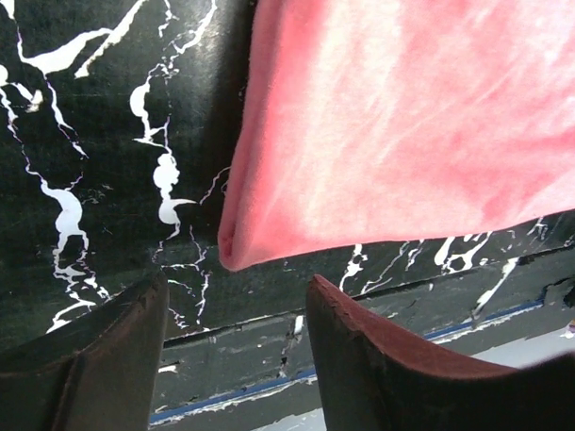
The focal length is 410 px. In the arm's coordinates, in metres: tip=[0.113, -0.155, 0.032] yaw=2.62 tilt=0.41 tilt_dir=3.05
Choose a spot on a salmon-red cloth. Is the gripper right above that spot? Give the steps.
Salmon-red cloth: at (447, 113)
Spot straight below the gripper: (227, 264)
Offset right in the picture ≈ 0.085 m
Offset up in the picture ≈ 0.047 m
Picture right, in the arm's axes = (cos(yaw), sin(yaw)) = (cos(2.62), sin(2.62)) = (-0.867, 0.498)
Picture up, in the arm's axes = (-sin(yaw), cos(yaw)) = (-0.498, -0.867)
Move = offset right × picture right + offset up × picture up = 0.085 × (-0.867, 0.498) + 0.047 × (-0.498, -0.867) = (-0.097, 0.002) m
New position = tip + move = (0.113, -0.155) + (-0.097, 0.002) = (0.016, -0.153) m
Length of the move = √((-0.097)² + 0.002²) = 0.097 m
Lined up (within 0.02 m)? 0.097 ≥ 0.02, so no
